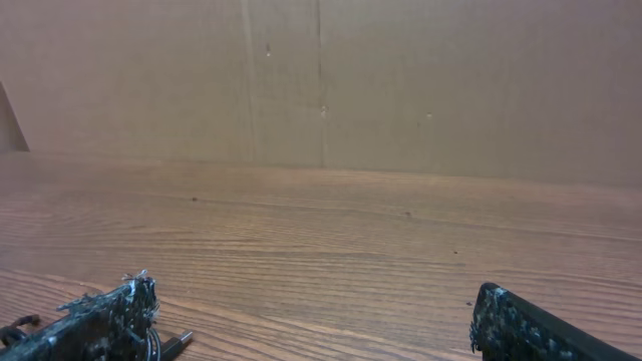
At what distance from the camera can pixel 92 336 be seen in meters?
0.07

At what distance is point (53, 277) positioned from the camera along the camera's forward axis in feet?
1.28

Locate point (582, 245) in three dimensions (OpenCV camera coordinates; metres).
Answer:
(0.319, 0.080, 0.390)

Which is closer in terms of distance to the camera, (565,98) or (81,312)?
(81,312)

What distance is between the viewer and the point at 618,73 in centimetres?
47.2

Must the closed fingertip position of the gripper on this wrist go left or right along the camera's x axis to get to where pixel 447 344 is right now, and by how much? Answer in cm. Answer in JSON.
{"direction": "right", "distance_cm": 11.2}

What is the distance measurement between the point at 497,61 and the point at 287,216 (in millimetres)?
405

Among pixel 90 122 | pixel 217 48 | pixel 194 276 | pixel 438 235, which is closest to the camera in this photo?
pixel 194 276

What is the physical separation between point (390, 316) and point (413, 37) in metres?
0.43

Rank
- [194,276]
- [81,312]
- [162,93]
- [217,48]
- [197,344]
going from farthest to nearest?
[162,93]
[217,48]
[194,276]
[197,344]
[81,312]

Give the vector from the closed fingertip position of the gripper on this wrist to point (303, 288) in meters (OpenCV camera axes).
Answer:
(-0.016, 0.084, 0.259)

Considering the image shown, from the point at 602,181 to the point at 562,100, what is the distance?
0.510 feet

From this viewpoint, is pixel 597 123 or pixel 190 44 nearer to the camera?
pixel 597 123

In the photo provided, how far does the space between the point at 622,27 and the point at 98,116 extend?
98.8 centimetres

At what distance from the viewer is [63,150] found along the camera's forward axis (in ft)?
2.72

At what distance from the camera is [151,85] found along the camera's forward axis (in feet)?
2.25

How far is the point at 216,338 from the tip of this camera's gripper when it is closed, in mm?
254

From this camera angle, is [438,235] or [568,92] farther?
[568,92]

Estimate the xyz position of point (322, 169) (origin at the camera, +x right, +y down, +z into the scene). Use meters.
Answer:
(0.008, -0.018, 0.643)

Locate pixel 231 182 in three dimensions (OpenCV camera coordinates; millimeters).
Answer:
(-165, 6, 616)

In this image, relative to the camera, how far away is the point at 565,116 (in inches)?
20.09

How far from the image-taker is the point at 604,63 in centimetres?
47.1

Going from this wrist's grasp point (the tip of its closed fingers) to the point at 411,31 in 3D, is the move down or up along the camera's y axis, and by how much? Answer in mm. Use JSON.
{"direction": "up", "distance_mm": 271}

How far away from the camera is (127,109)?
726mm

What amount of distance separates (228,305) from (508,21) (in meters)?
0.55

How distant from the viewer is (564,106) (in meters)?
0.51

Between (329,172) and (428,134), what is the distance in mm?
194
